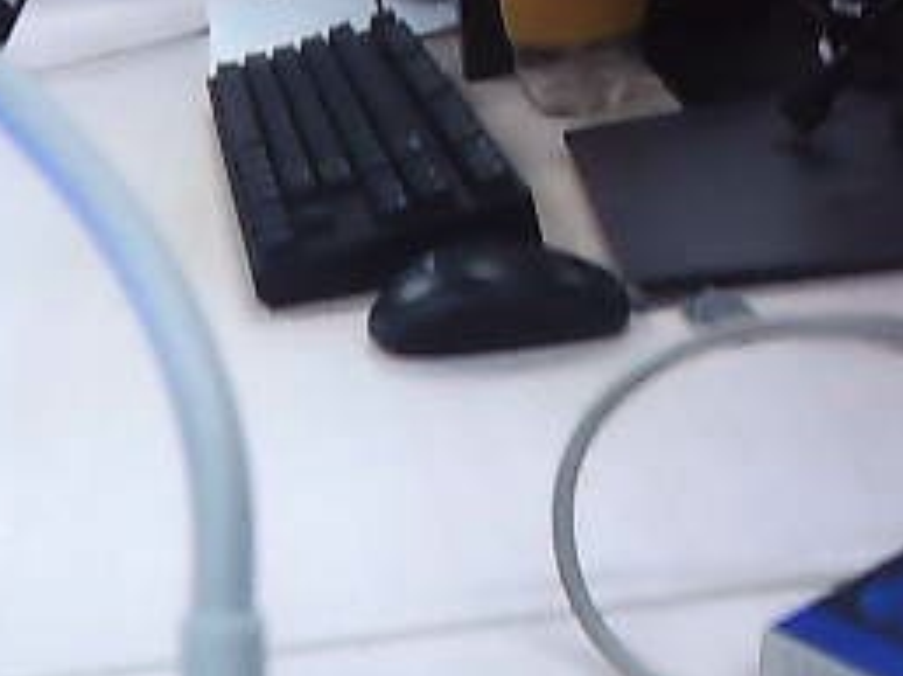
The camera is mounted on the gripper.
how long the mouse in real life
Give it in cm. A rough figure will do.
about 10 cm

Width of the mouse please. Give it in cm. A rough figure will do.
about 5 cm

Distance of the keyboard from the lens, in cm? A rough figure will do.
about 82 cm

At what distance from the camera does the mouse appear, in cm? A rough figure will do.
about 67 cm

